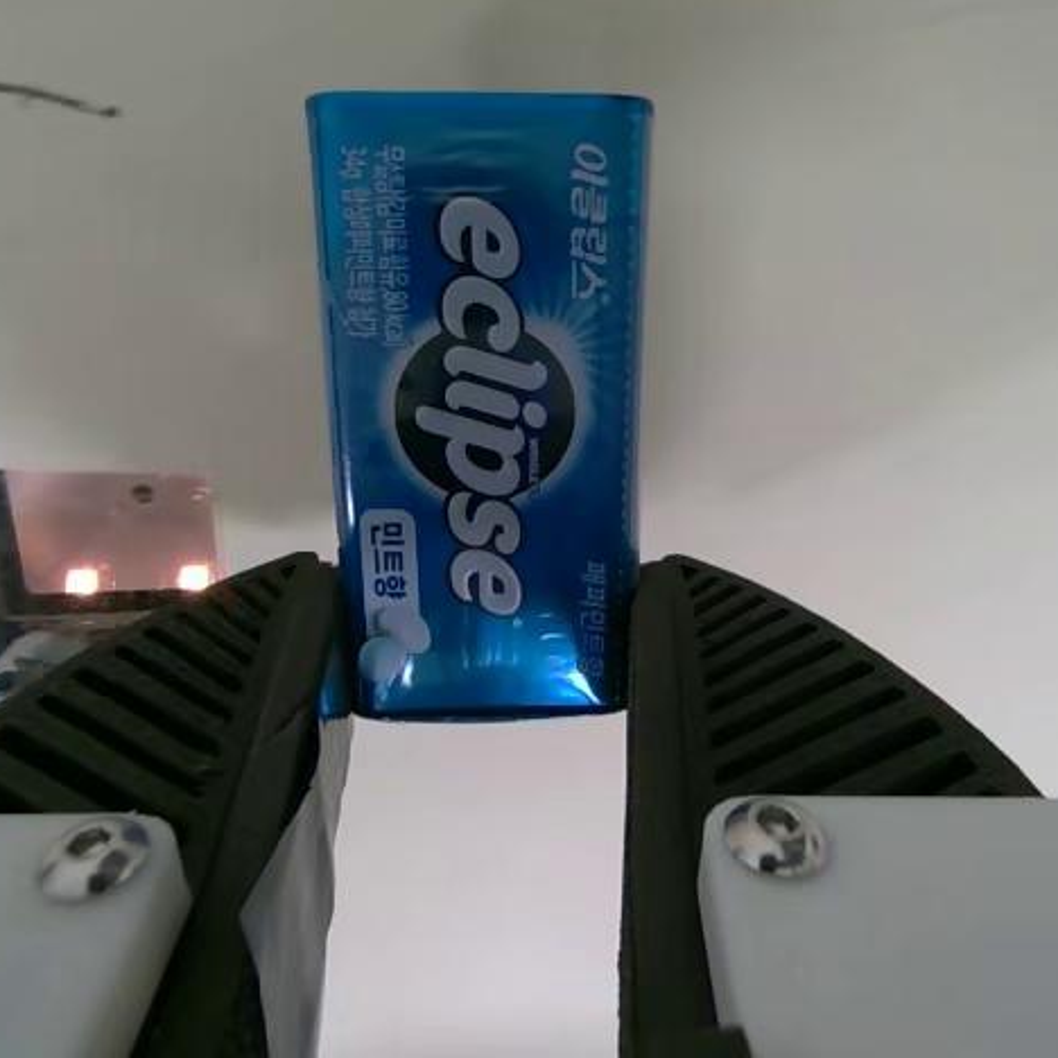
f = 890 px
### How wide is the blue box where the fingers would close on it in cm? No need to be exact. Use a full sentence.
To grasp the blue box, the gripper must open about 4 centimetres.

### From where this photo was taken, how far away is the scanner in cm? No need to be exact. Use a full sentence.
The distance between the lens and the scanner is 14 centimetres.

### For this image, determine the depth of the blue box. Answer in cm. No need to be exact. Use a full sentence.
The estimated depth of the blue box from the camera is 11 centimetres.

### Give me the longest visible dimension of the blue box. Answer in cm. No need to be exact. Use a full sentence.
The actual length of the blue box is close to 8 centimetres.

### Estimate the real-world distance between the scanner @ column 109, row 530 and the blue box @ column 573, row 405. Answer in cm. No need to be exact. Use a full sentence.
Between the scanner and the blue box, the distance is 8 centimetres.

